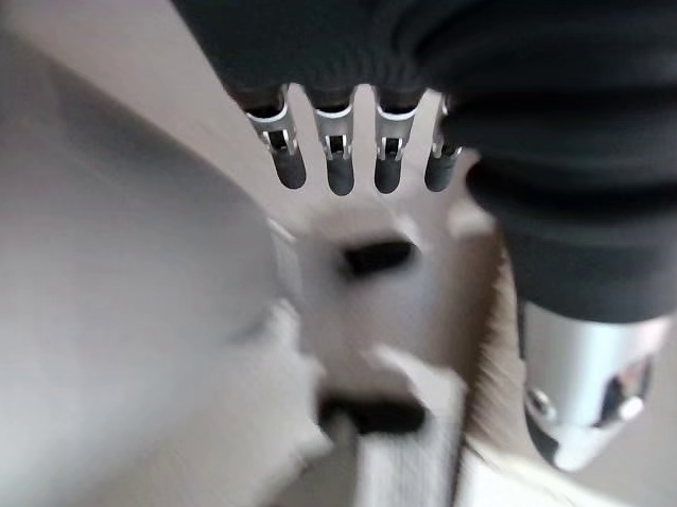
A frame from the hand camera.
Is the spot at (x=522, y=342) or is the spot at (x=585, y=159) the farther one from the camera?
spot at (x=522, y=342)
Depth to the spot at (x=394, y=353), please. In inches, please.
22.8
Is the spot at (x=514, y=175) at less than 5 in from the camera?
Yes.
